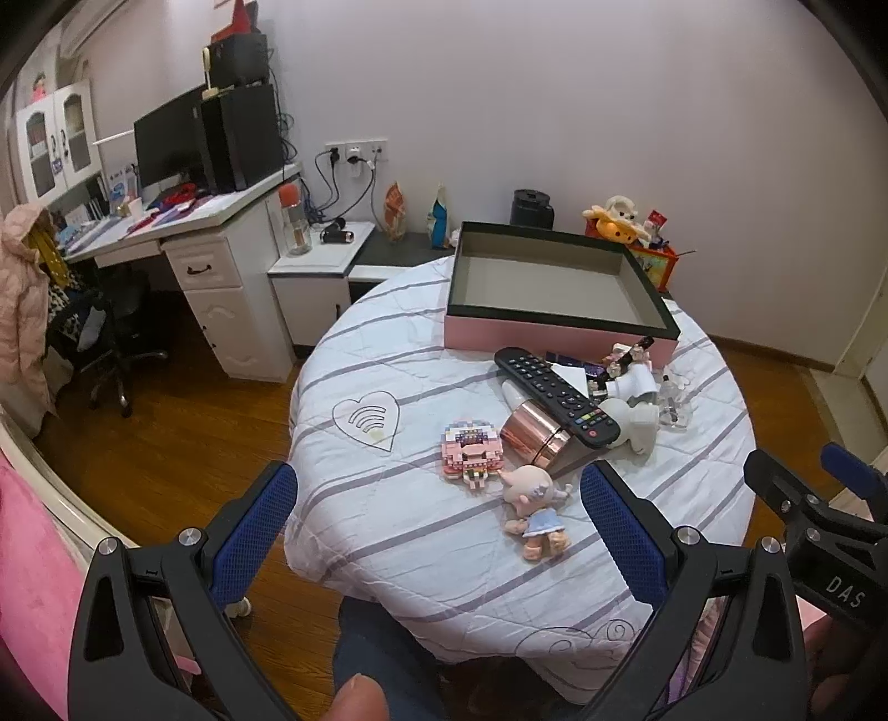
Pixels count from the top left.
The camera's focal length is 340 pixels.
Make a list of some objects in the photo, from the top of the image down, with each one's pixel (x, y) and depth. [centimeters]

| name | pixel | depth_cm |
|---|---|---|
| plush doll | [615, 222] | 91.5 |
| pink and black box | [539, 291] | 46.4 |
| black remote control | [582, 417] | 26.8 |
| white plastic toy | [639, 424] | 26.4 |
| rose gold metallic cup | [538, 439] | 26.6 |
| pink building block toy | [472, 450] | 27.0 |
| plush doll | [531, 490] | 23.5 |

